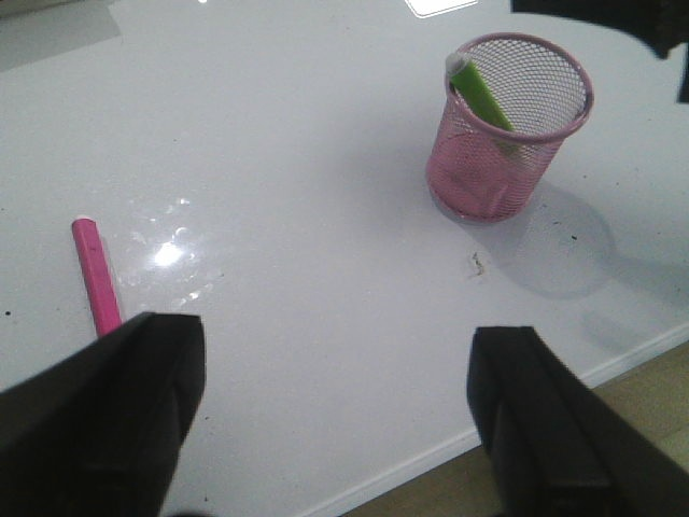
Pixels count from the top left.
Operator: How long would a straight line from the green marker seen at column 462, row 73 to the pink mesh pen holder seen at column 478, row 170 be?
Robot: 2.6 inches
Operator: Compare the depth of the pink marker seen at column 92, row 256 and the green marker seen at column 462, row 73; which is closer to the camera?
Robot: the green marker
